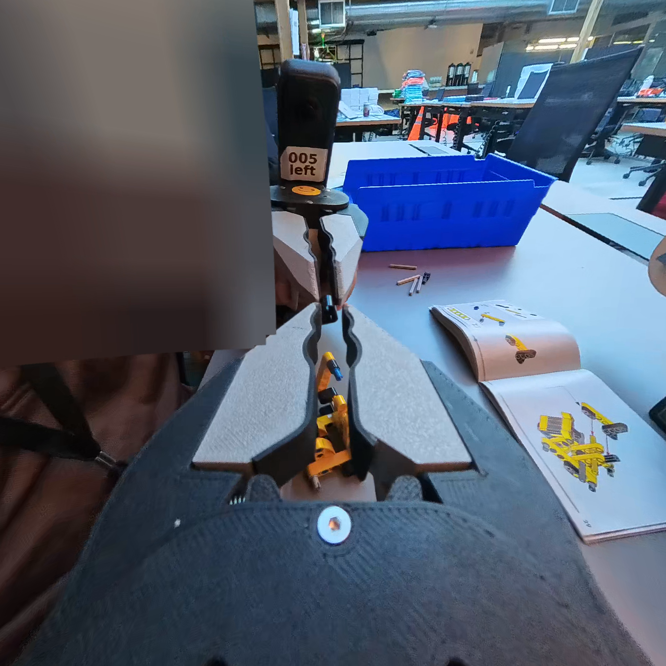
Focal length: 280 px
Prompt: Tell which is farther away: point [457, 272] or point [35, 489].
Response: Point [457, 272].

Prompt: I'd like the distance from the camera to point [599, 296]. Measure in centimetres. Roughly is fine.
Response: 35 cm.

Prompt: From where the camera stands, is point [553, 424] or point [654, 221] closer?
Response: Point [553, 424].

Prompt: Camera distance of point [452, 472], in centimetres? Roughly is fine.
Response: 6 cm.

